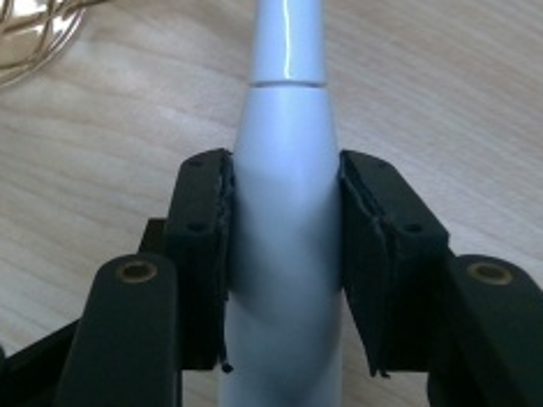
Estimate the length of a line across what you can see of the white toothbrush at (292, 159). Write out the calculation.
Physical span ≈ 1.9 cm
Opposite edges: (234, 159), (338, 159)
Span in pixels = 338 − 234 = 104 px
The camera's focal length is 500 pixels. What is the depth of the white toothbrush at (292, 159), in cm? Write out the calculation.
Distance from the camera = focal length × physical span ÷ span in pixels = 500 × 1.9 ÷ 104 = 9.1 cm
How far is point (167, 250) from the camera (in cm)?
7.5
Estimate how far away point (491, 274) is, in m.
0.070
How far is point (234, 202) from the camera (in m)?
0.094
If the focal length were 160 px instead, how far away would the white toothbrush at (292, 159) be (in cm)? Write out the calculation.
Distance from the camera = focal length × physical span ÷ span in pixels = 160 × 1.9 ÷ 104 = 2.9 cm
